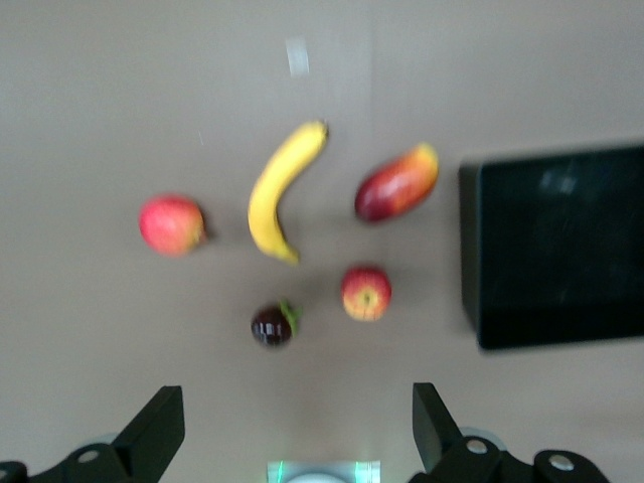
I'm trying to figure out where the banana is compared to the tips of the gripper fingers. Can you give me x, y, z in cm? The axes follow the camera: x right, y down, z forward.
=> (-1.7, -18.5, 31.8)
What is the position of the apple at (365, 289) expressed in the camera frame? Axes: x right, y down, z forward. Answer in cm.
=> (5.3, 5.7, 51.2)
